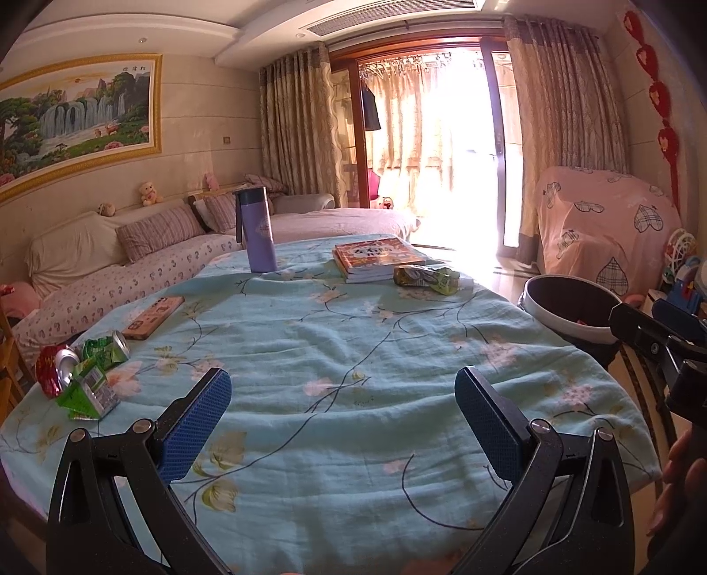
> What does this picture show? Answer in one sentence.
A gripper reaches over a table covered with a floral cloth, holding a bottle, books and crumpled cans, in a living room with a sofa and a bright curtained doorway.
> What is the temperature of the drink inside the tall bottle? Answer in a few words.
Can't tell from the photo.
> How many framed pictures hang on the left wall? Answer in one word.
One
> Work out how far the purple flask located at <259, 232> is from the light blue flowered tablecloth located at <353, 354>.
14.0 inches
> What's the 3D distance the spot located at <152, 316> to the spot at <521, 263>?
95.8 inches
